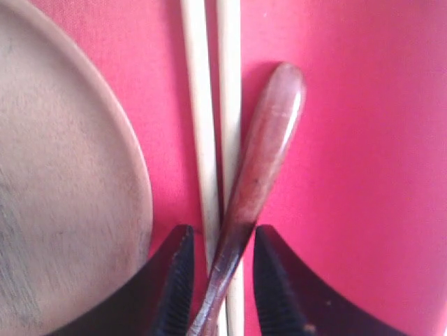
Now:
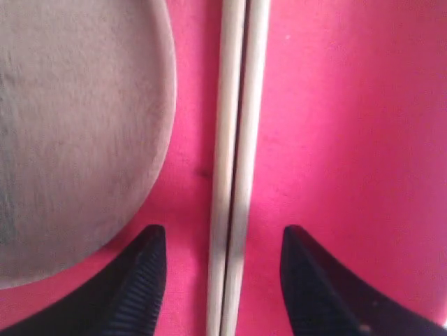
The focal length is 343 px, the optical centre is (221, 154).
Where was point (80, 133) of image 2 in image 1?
[75, 221]
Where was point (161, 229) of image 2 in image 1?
on the gripper
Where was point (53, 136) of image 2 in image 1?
[52, 228]
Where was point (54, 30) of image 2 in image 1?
[32, 140]
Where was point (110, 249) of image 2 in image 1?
hidden
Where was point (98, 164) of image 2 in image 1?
[97, 245]
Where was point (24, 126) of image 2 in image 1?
[26, 224]
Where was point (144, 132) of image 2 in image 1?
[131, 211]
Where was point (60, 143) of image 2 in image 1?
[60, 233]
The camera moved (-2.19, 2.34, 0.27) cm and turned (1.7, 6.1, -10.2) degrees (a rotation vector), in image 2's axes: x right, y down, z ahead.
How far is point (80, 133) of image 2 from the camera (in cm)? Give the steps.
In image 1: (75, 221)
Lens distortion: small
With the camera's turn undone = (75, 221) rotated by (-1.7, -6.1, 10.2) degrees = (18, 204)
Shift in y = 204 - 133 = 71 px
Pixels from centre = 204 - 154 = 50 px
Depth = (focal length · move down - pixels from centre · move ahead) / shift = (343 · 2.34 - 50 · 0.27) / 71 = (802.62 - 13.5) / 71 = 789.12 / 71 = 11.1 cm
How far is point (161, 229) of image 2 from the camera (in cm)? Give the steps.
In image 1: it moves with the camera, so can't triangulate
Depth ≈ 11.2 cm
